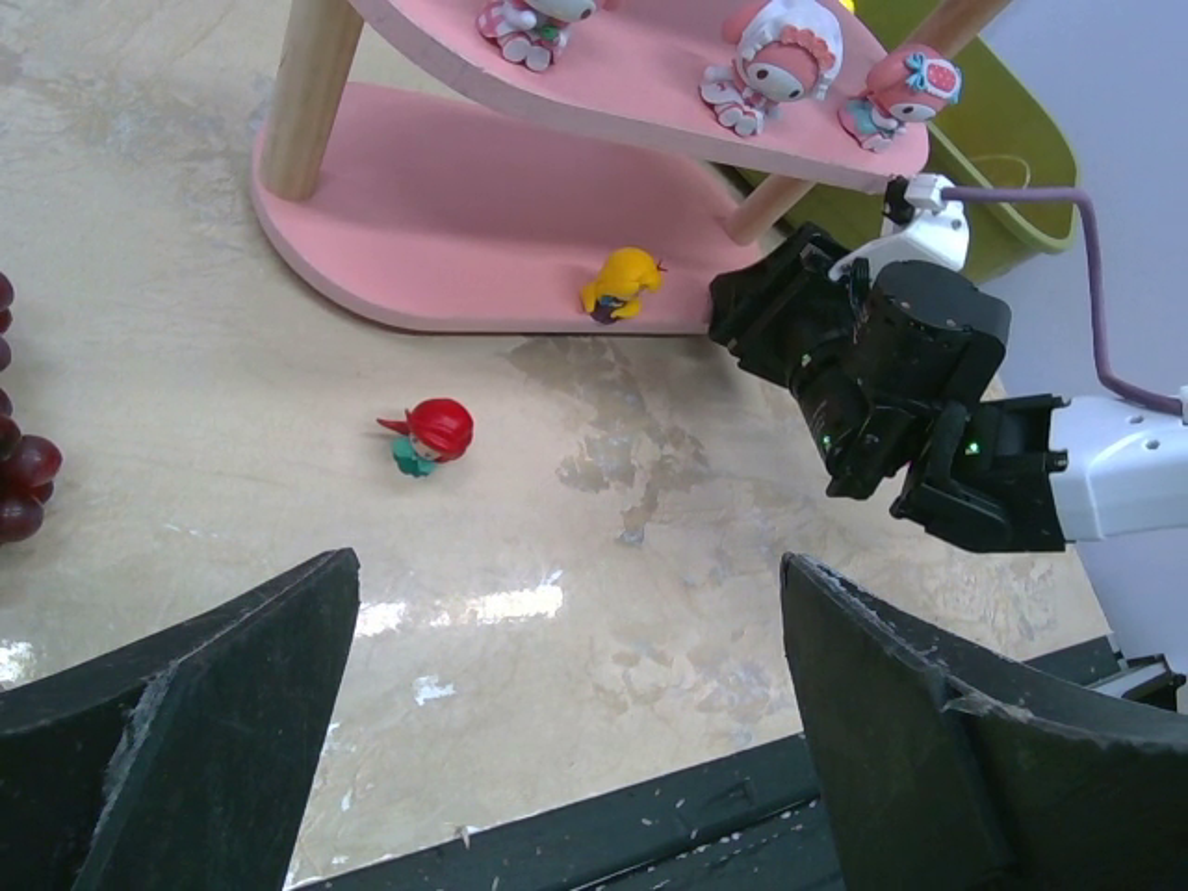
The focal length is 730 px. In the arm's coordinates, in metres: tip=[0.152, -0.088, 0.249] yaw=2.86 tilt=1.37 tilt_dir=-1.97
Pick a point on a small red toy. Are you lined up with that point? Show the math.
Small red toy: at (435, 431)
Where the gripper would land if lowered vertically: (330, 721)
Error right in the picture ≈ 0.020 m
Error up in the picture ≈ 0.135 m
Picture right, in the arm's axes = (cos(yaw), sin(yaw)) = (cos(2.86), sin(2.86)) = (-0.961, 0.278)
Picture up, in the arm's axes = (-sin(yaw), cos(yaw)) = (-0.278, -0.961)
Move = error right · picture right + error up · picture up = 0.020 · (-0.961, 0.278) + 0.135 · (-0.278, -0.961) = (-0.057, -0.124) m
New position = tip + move = (0.152, -0.088) + (-0.057, -0.124) = (0.095, -0.212) m
Distance to move = √((-0.057)² + (-0.124)²) = 0.136 m
Lined up (within 0.02 m)? 0.136 ≥ 0.02, so no
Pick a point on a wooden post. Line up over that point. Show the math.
Wooden post: at (303, 93)
Where the gripper would land if lowered vertically: (330, 721)
Error right in the picture ≈ -0.078 m
Error up in the picture ≈ 0.261 m
Picture right, in the arm's axes = (cos(yaw), sin(yaw)) = (cos(2.86), sin(2.86)) = (-0.961, 0.278)
Picture up, in the arm's axes = (-sin(yaw), cos(yaw)) = (-0.278, -0.961)
Move = error right · picture right + error up · picture up = -0.078 · (-0.961, 0.278) + 0.261 · (-0.278, -0.961) = (0.002, -0.273) m
New position = tip + move = (0.152, -0.088) + (0.002, -0.273) = (0.154, -0.361) m
Distance to move = √(0.002² + (-0.273)²) = 0.273 m
Lined up already (within 0.02 m)? 0.273 ≥ 0.02, so no
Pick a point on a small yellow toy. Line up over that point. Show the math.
Small yellow toy: at (628, 273)
Where the gripper would land if lowered vertically: (330, 721)
Error right in the picture ≈ 0.119 m
Error up in the picture ≈ 0.258 m
Picture right, in the arm's axes = (cos(yaw), sin(yaw)) = (cos(2.86), sin(2.86)) = (-0.961, 0.278)
Picture up, in the arm's axes = (-sin(yaw), cos(yaw)) = (-0.278, -0.961)
Move = error right · picture right + error up · picture up = 0.119 · (-0.961, 0.278) + 0.258 · (-0.278, -0.961) = (-0.186, -0.215) m
New position = tip + move = (0.152, -0.088) + (-0.186, -0.215) = (-0.034, -0.303) m
Distance to move = √((-0.186)² + (-0.215)²) = 0.284 m
Lined up already (within 0.02 m)? 0.284 ≥ 0.02, so no
